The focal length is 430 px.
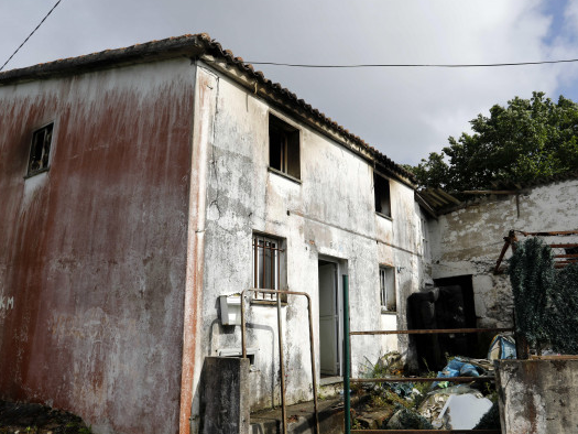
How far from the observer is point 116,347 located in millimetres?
5889

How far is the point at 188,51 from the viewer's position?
6.41 m

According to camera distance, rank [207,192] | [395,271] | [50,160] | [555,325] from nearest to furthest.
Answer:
[555,325]
[207,192]
[50,160]
[395,271]

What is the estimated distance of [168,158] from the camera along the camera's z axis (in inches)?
244

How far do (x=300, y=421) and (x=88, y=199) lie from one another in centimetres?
470

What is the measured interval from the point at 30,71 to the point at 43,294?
4.62 m

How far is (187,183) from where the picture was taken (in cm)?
588

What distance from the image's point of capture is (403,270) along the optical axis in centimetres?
1140

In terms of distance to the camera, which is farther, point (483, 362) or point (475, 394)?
point (483, 362)

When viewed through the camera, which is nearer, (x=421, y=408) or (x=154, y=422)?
(x=154, y=422)

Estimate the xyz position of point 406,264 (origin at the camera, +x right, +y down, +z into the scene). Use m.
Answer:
(3.18, 1.29, 11.65)

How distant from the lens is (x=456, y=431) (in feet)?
14.8

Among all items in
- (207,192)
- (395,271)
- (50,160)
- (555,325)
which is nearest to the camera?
(555,325)

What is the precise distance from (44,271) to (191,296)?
130 inches

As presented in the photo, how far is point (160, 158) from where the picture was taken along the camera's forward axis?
630 centimetres

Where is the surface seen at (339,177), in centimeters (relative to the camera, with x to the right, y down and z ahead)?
(110, -84, 939)

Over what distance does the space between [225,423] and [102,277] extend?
2.87m

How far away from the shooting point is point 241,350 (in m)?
6.05

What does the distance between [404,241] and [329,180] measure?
385 cm

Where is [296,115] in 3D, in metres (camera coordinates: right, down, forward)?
(0.15, -1.97, 8.45)

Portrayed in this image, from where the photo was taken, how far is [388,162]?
1133 centimetres

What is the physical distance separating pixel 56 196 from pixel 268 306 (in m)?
4.17
